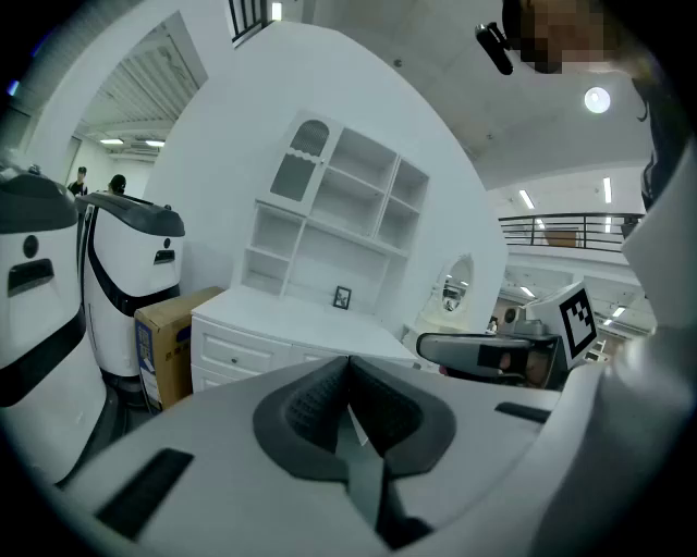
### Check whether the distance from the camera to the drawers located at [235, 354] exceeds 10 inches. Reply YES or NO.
YES.

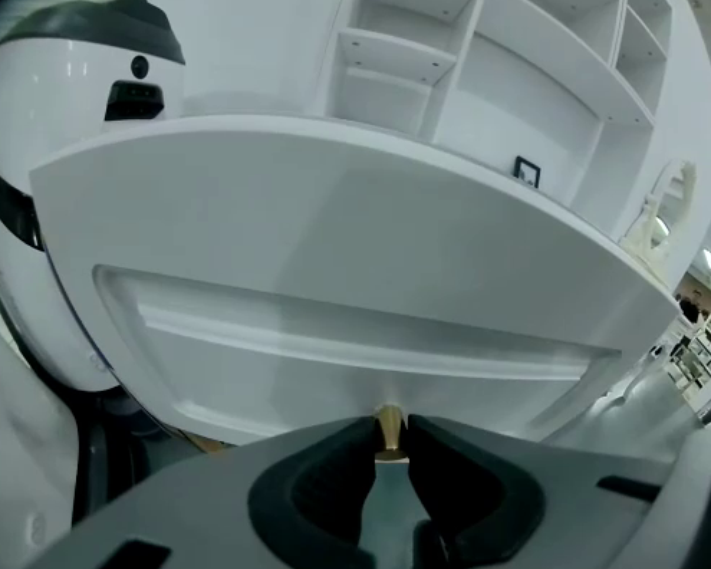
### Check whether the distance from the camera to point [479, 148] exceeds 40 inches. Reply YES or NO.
NO.

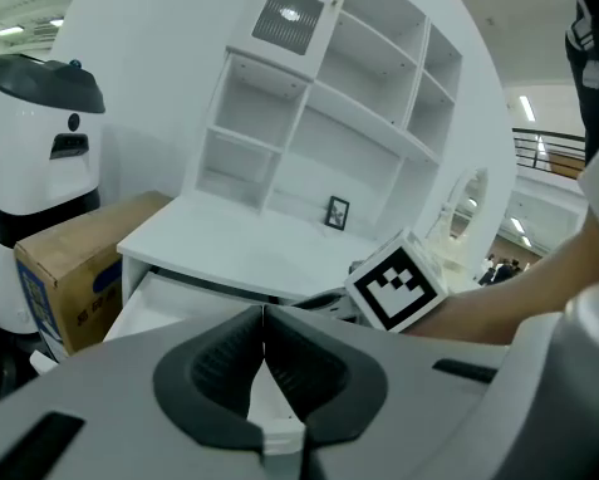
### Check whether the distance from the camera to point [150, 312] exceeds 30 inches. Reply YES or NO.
NO.

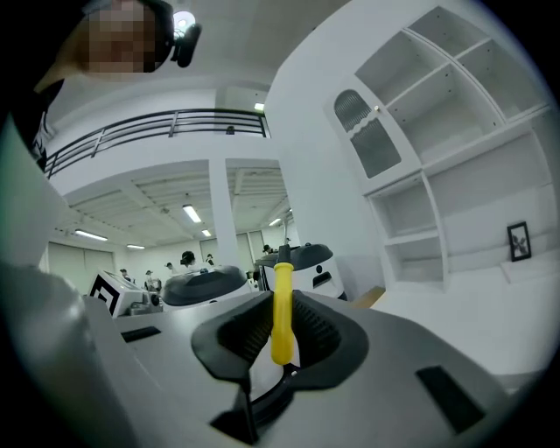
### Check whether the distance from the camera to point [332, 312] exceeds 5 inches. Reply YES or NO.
NO.

